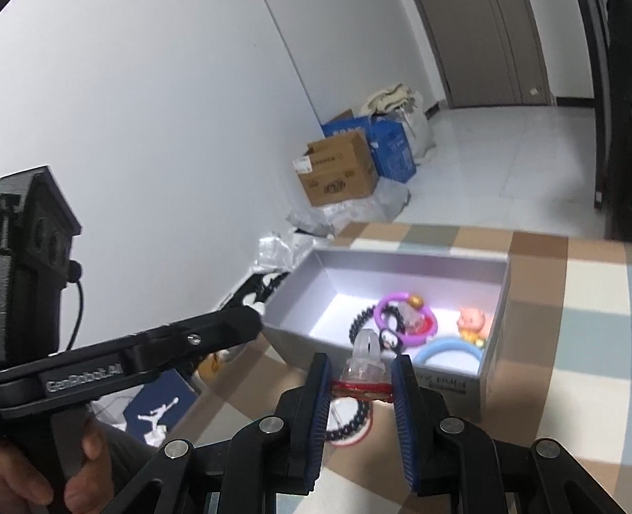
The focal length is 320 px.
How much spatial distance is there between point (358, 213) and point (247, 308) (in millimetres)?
991

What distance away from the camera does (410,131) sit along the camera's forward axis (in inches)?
55.18

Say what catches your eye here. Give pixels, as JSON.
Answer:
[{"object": "small clear ornament", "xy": [363, 361]}]

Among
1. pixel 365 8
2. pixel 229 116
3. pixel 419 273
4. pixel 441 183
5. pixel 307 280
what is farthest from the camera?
pixel 365 8

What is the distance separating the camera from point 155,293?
93.3 centimetres

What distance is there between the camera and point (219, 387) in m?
0.296

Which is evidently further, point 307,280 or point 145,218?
point 145,218

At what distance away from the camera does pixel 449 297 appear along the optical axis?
242 mm

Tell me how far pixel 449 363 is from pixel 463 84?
2499 mm

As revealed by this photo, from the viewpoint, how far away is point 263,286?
3.691ft

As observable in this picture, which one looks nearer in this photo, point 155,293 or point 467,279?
point 467,279

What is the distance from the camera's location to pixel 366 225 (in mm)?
423

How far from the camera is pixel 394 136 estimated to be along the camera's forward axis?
130.1 centimetres

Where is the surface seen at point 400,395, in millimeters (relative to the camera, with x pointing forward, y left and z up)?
(86, -24, -41)

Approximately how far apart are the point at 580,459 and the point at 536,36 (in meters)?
2.441

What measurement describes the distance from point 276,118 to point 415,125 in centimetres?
68.9

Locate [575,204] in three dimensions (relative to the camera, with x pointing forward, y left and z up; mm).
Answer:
(836, -899, 210)

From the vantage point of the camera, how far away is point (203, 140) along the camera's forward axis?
991 millimetres
